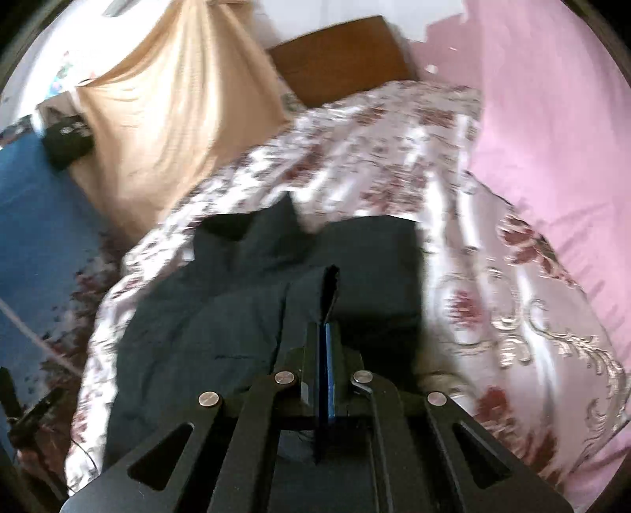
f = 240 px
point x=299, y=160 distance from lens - 630 millimeters.
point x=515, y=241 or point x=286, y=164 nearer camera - Point x=515, y=241.
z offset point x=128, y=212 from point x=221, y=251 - 621 millimeters.
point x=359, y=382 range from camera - 75 millimeters.
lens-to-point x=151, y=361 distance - 299 millimeters.
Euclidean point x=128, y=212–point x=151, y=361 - 1132 millimeters.
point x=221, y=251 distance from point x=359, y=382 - 364 millimeters.
